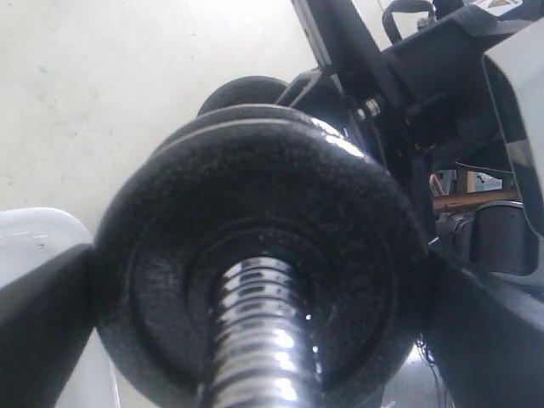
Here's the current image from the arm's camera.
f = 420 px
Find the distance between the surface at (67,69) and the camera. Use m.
0.268 metres

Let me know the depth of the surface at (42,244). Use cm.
24.2 centimetres

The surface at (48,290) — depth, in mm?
85 millimetres

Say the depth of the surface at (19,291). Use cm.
8.2 centimetres

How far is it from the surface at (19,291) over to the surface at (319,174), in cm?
6.4 centimetres

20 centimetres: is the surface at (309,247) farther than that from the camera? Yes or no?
no

